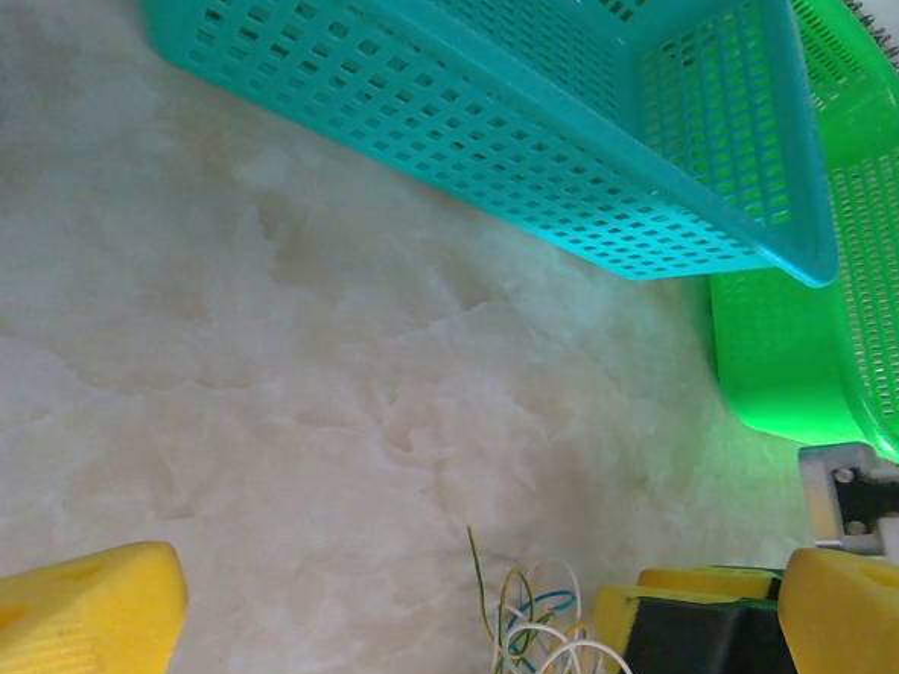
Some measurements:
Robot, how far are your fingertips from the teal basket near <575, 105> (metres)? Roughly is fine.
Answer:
0.16 metres
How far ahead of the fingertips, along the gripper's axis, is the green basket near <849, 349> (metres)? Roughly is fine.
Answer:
0.21 metres
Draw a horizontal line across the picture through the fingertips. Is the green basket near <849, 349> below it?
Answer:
no
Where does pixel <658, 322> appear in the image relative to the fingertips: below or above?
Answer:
above
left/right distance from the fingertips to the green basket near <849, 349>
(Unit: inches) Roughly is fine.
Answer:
8 inches to the right
